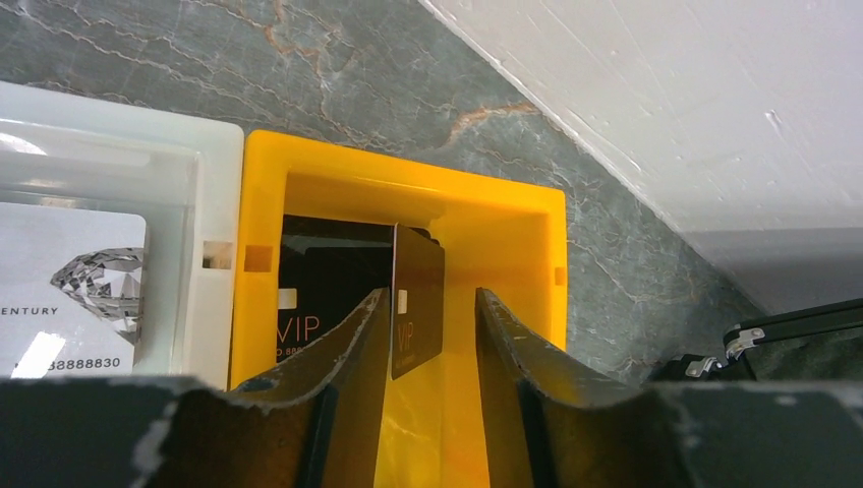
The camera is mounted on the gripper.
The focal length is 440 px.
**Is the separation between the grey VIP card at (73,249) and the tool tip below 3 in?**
no

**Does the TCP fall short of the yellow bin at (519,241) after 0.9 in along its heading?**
yes

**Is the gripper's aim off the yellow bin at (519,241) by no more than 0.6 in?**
no

